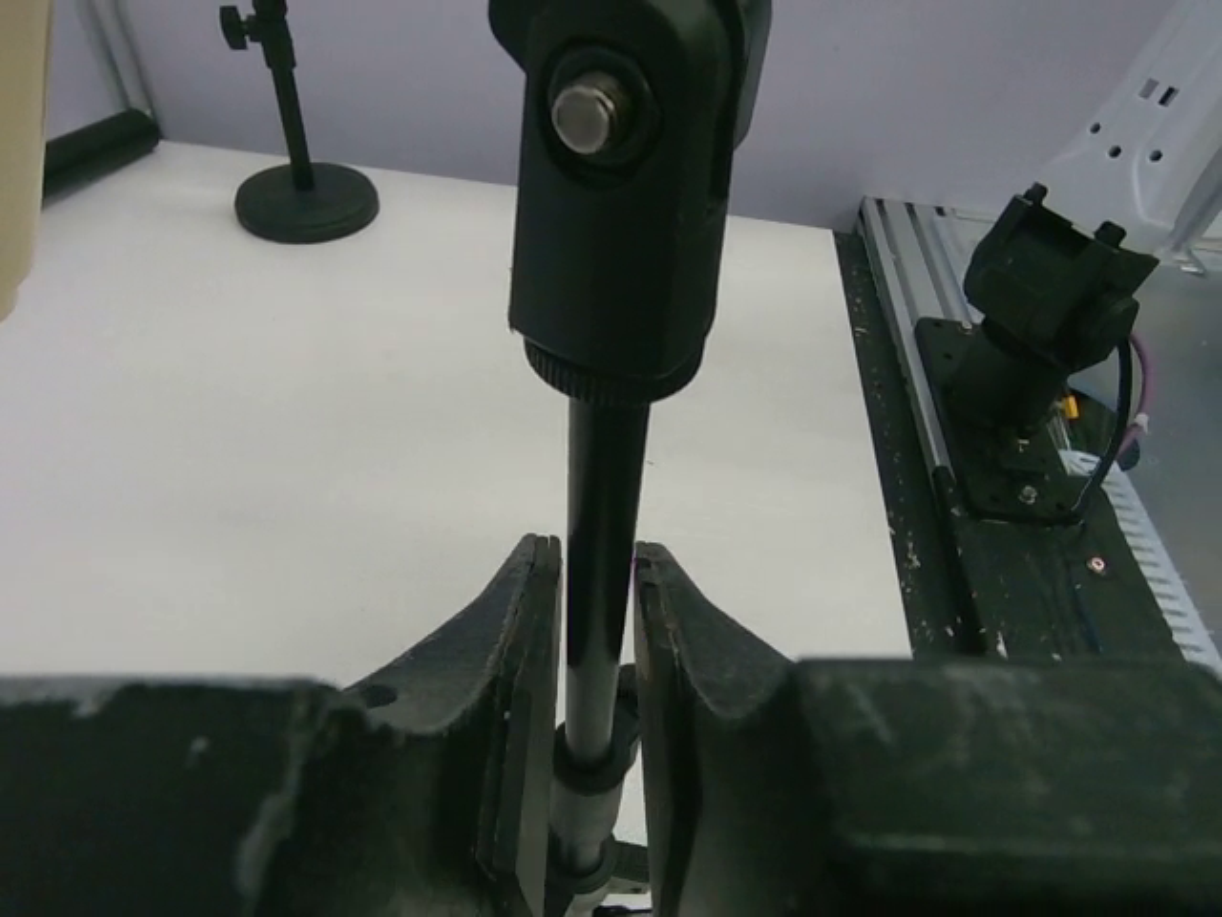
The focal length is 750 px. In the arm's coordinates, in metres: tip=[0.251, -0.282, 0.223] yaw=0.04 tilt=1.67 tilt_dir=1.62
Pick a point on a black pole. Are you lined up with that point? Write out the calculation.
Black pole: at (604, 434)
Going straight down, the gripper lands at: (581, 879)
Offset right in the picture ≈ -0.001 m
Offset up in the picture ≈ -0.015 m (measured in the arm's xy plane; from this camera angle, the point appears above the landing spot)
Picture right, in the arm's axes = (cos(yaw), sin(yaw)) = (cos(0.04), sin(0.04)) = (0.999, 0.040)
Picture up, in the arm's axes = (-sin(yaw), cos(yaw)) = (-0.040, 0.999)
Move = offset right * picture right + offset up * picture up = -0.001 * (0.999, 0.040) + (-0.015) * (-0.040, 0.999) = (0.000, -0.015) m
Target = tip + move = (0.251, -0.282) + (0.000, -0.015) = (0.251, -0.297) m
Distance to move = sqrt(0.000^2 + (-0.015)^2) = 0.015 m
Lined up (within 0.02 m)? 0.015 < 0.02, so yes
